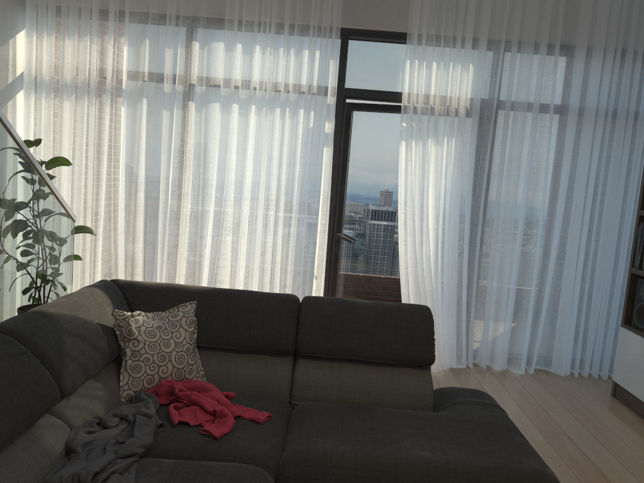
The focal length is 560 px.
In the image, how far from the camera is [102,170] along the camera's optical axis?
430 cm

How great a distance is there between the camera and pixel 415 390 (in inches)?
98.8

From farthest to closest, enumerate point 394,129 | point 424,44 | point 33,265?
point 394,129 → point 424,44 → point 33,265

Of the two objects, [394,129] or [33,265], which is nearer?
[33,265]

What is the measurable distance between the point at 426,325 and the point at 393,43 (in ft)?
8.39

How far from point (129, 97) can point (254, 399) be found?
2.69 metres

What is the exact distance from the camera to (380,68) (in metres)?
4.33

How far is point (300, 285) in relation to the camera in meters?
4.35

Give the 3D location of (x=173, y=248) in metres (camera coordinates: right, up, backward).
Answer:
(-1.12, -0.05, -4.23)

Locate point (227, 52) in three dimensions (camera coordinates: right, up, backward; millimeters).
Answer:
(-682, 1372, -4048)

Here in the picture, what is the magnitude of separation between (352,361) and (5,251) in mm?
1537

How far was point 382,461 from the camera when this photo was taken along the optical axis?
6.23 ft

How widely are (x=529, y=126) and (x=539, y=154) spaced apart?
22 cm

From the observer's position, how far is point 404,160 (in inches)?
163

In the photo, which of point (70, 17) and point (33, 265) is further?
point (70, 17)

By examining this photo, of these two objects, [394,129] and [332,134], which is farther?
[394,129]

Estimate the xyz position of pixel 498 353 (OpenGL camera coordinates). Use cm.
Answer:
(133, -84, -420)

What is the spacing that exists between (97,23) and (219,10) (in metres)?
0.88

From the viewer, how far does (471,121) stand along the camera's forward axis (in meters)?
4.04

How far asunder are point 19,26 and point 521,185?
3884 mm

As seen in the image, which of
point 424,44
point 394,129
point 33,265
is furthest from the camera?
point 394,129

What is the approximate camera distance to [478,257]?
4158 millimetres

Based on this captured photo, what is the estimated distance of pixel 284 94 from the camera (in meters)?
4.06
